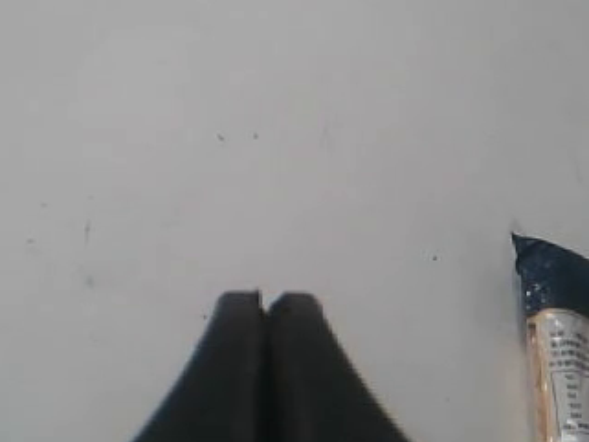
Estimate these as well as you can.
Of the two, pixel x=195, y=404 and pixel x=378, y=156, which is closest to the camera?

pixel x=195, y=404

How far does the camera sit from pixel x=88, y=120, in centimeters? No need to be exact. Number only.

30

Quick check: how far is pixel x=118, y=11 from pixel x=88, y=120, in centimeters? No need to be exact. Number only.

6

